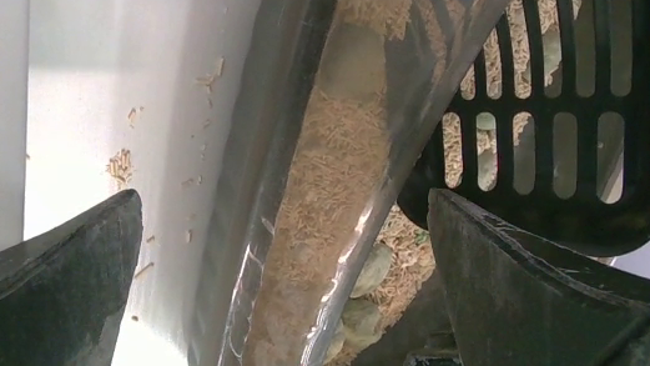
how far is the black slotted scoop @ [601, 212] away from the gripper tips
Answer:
107mm.
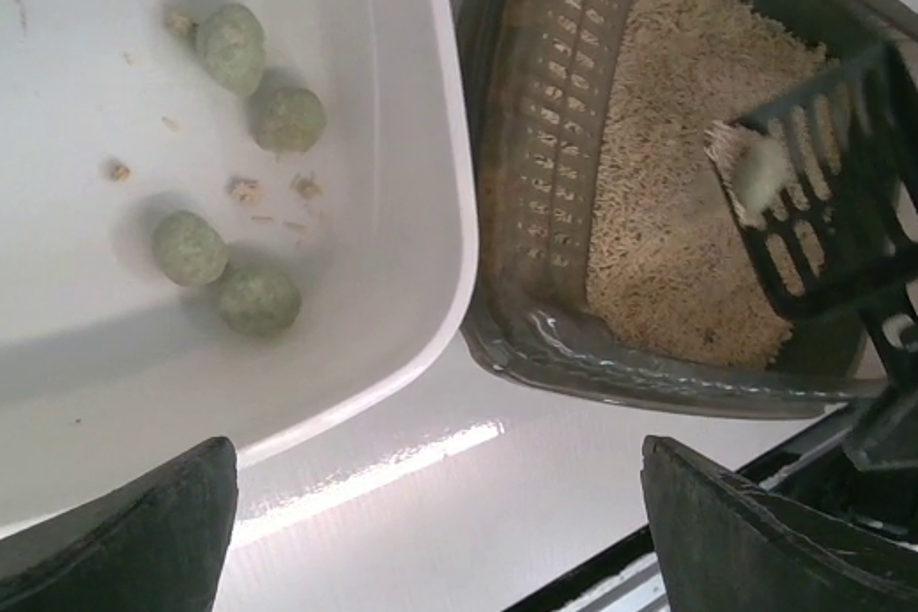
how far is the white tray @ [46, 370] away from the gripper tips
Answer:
202mm.
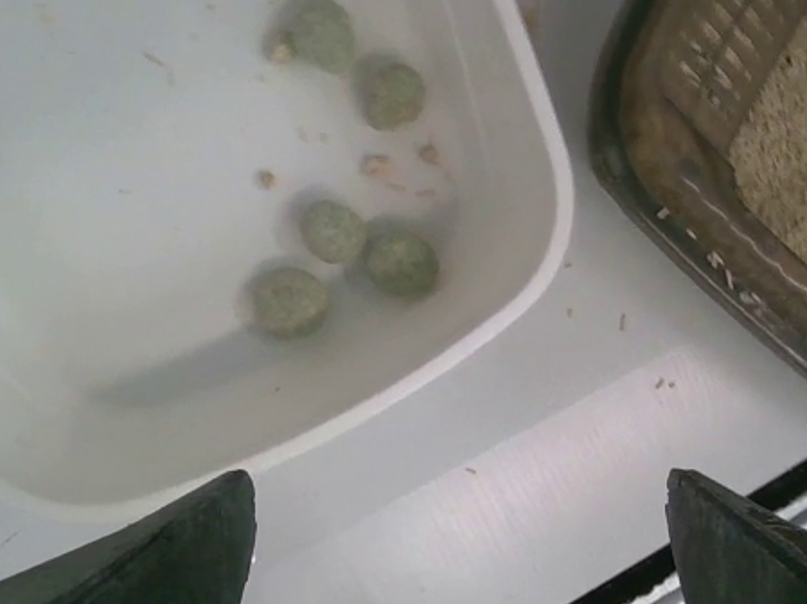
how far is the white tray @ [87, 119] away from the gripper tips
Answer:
280mm.
